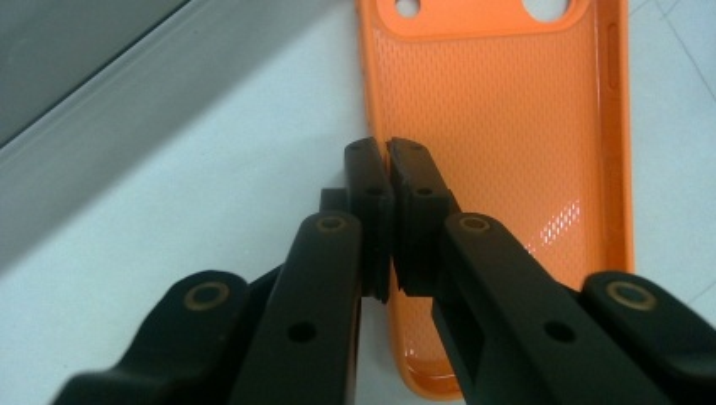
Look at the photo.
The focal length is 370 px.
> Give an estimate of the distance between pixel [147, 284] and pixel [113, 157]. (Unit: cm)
Estimated: 4 cm.
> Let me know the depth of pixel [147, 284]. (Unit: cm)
It's roughly 11 cm from the lens.
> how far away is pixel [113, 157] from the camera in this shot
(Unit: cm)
10 cm, roughly.
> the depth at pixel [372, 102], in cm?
It's roughly 11 cm from the lens.
